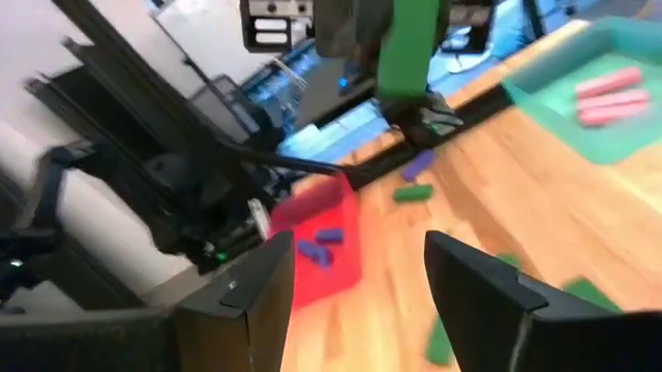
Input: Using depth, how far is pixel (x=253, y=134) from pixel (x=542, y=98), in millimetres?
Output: 2552 millimetres.
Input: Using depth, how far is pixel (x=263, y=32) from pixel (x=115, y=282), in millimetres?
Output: 3229 millimetres.
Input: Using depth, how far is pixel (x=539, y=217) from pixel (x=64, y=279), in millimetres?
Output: 3290 millimetres.
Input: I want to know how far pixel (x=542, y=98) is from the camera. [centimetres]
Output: 60 centimetres.
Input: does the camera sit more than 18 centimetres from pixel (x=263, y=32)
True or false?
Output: True.
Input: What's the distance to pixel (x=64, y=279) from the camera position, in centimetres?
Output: 258 centimetres.
